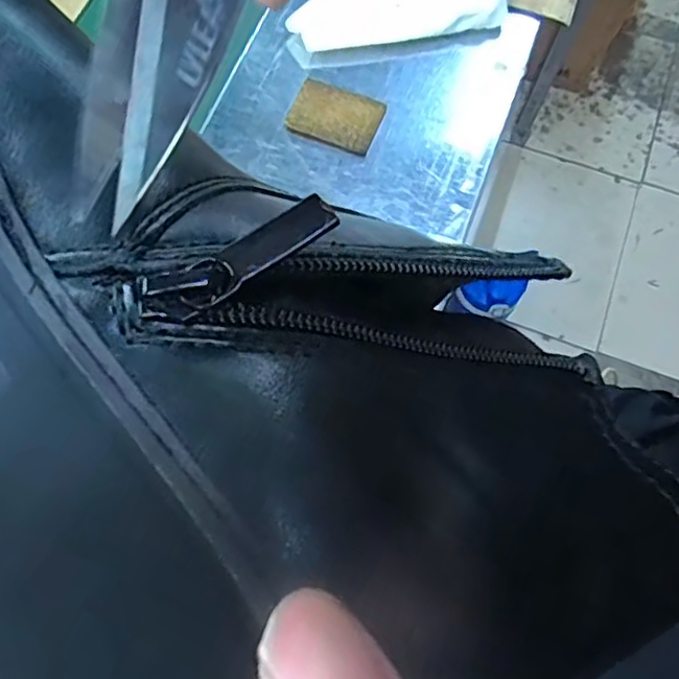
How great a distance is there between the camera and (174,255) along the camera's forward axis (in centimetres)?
11.2

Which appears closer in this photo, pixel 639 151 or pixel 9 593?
pixel 9 593

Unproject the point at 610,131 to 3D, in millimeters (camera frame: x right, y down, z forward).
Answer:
(579, -448, 1419)

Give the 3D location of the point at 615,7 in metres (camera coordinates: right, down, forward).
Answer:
(0.502, -0.604, 1.194)

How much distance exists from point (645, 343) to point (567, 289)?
174mm

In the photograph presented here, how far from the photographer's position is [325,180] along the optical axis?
514 mm

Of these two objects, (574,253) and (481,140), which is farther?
(574,253)

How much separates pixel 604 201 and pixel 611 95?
0.279m

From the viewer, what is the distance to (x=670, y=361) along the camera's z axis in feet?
4.112

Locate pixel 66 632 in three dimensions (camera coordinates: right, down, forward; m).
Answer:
(-0.027, 0.029, 0.065)

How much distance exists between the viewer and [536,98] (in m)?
1.394

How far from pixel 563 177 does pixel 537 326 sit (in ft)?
1.142

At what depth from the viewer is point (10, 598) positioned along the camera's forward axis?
0.064 metres

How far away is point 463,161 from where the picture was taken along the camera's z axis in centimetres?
52.6

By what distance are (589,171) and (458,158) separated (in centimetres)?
97.4

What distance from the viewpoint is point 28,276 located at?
0.103 metres

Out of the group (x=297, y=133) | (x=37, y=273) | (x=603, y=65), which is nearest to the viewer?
(x=37, y=273)

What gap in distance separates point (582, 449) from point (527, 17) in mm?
536

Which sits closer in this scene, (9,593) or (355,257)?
(9,593)

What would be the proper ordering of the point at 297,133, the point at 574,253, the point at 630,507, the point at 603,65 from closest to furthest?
the point at 630,507 → the point at 297,133 → the point at 574,253 → the point at 603,65

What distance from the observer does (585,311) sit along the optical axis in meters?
1.264

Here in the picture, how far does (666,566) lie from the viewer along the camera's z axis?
0.141 metres
